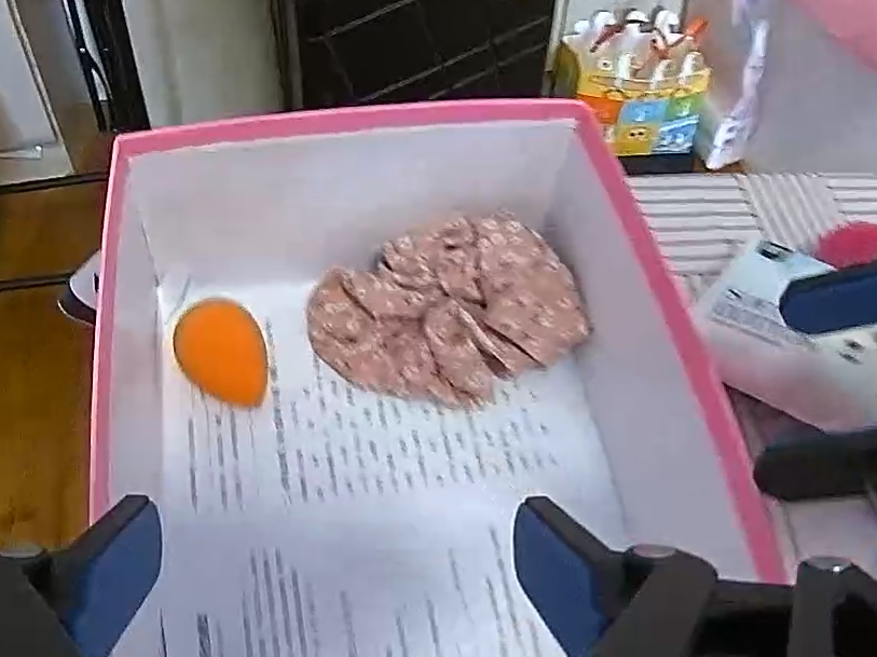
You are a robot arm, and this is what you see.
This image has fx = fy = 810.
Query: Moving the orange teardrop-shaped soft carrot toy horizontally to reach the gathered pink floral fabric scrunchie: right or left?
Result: right
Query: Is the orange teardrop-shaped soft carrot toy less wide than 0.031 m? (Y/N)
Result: N
